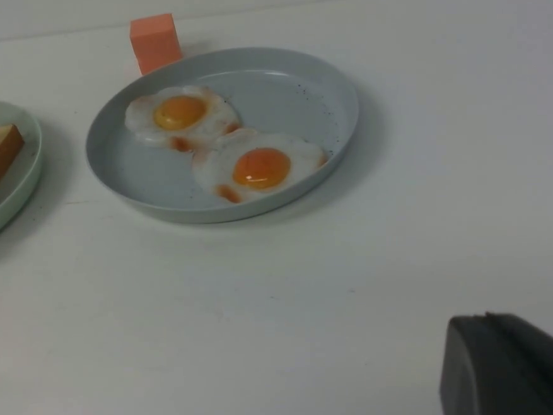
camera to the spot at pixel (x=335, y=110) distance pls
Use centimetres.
40 centimeters

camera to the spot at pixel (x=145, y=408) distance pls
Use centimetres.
26 centimeters

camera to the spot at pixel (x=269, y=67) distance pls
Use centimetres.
45 centimeters

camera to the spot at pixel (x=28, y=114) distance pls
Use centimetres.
42 centimeters

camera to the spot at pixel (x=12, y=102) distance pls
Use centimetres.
48 centimeters

